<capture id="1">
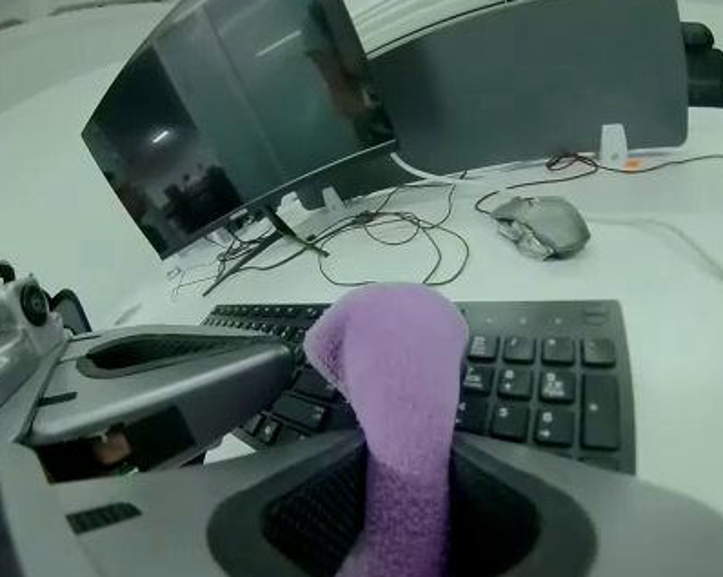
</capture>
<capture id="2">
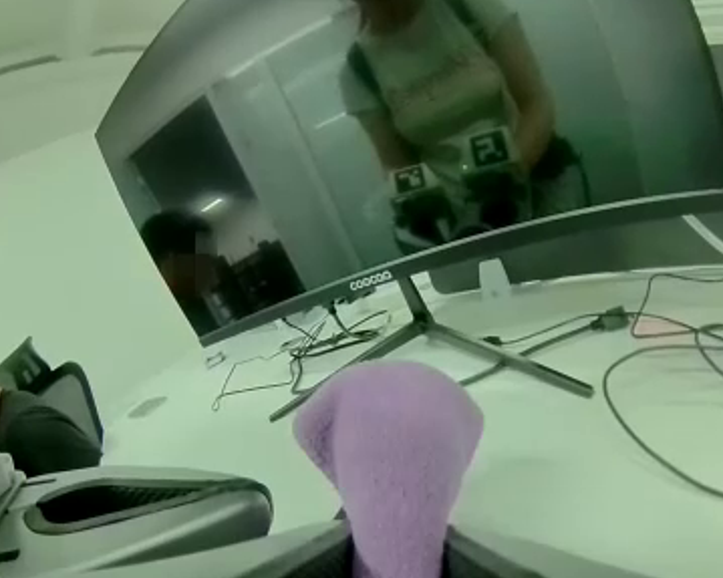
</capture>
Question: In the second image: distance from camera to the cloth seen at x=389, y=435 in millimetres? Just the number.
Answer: 88

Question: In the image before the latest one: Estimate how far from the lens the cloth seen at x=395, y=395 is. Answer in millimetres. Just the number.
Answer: 93

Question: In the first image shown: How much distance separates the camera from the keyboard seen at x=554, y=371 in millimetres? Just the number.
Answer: 102

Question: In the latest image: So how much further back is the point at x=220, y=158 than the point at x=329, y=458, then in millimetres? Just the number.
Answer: 206

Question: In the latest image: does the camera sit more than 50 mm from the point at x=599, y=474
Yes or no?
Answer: Yes.

